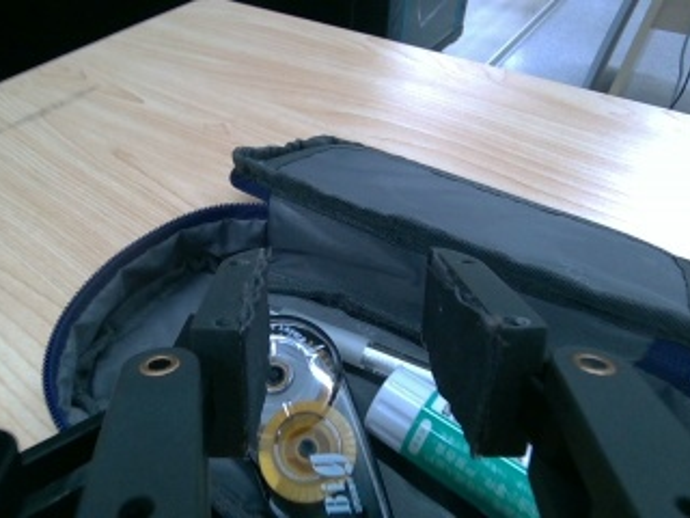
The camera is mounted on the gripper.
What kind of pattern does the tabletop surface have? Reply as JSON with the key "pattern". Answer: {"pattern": "wood grain"}
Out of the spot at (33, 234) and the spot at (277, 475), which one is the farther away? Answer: The spot at (33, 234), by depth.
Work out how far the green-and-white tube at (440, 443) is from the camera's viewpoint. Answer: Roughly 14.4 centimeters from the viewpoint.
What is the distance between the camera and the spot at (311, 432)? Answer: Estimated at 14.8 centimeters.
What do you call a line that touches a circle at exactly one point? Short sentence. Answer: It is called a tangent.
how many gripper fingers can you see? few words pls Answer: Two gripper fingers.
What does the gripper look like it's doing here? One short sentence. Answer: It seems to be reaching into an open pouch to pick up or place a stationery item.
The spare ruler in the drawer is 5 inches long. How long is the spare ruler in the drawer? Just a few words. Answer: 5 inches.
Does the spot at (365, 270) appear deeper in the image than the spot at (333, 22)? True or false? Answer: false
